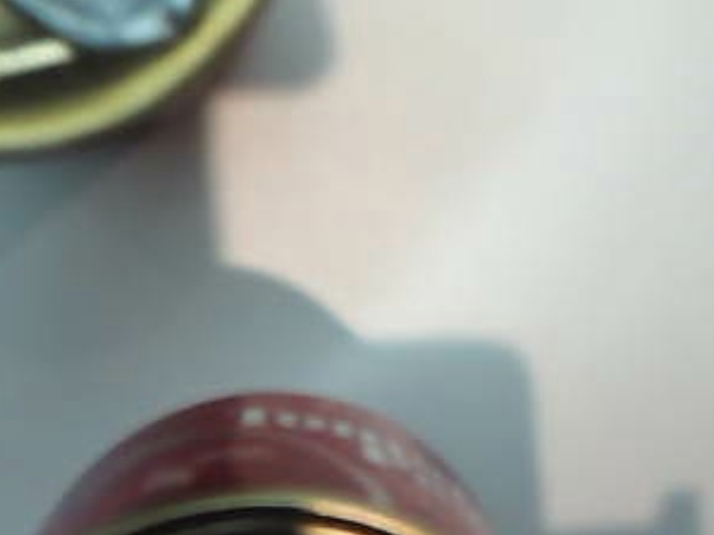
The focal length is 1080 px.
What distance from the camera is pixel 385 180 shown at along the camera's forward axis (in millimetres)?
157

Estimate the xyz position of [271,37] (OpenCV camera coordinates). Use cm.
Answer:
(-1.2, -3.3, 15.2)

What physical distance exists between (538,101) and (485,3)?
0.054 feet

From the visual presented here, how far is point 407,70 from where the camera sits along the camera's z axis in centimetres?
15.5

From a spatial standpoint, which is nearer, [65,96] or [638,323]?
[65,96]

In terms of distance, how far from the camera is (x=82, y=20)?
81 mm

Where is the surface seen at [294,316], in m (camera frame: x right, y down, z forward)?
(-0.009, 0.007, 0.158)

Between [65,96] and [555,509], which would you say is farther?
[555,509]

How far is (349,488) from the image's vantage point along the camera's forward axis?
87 millimetres

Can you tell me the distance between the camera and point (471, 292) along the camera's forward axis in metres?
0.161

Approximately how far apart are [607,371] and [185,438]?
84mm

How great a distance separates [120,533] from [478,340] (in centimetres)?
8.8

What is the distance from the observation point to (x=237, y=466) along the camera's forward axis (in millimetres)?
90

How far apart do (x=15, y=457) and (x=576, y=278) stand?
8.4 centimetres

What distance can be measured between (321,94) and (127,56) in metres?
0.073

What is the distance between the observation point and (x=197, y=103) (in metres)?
0.152

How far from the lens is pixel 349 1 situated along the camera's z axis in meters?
0.153

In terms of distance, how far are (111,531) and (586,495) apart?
0.102 m

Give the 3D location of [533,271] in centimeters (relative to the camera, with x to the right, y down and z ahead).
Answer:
(2.6, 0.1, 16.2)

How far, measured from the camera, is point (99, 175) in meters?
0.152

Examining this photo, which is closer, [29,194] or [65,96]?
[65,96]
